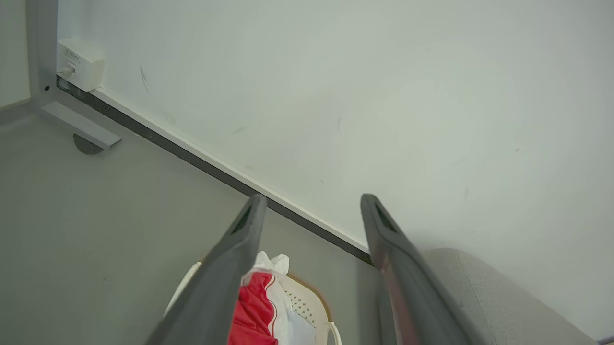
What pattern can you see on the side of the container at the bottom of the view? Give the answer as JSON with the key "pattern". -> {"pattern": "rows of small holes"}
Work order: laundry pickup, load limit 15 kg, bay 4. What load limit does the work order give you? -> 15 kg
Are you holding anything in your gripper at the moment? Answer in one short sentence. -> No, nothing appears to be held between my open fingers.
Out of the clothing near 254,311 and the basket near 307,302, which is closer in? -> The clothing is the nearer one.
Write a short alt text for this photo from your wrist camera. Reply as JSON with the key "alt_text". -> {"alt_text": "A robot gripper above a light-coloured basket holding red and white fabric, on a grey floor beside a white wall"}
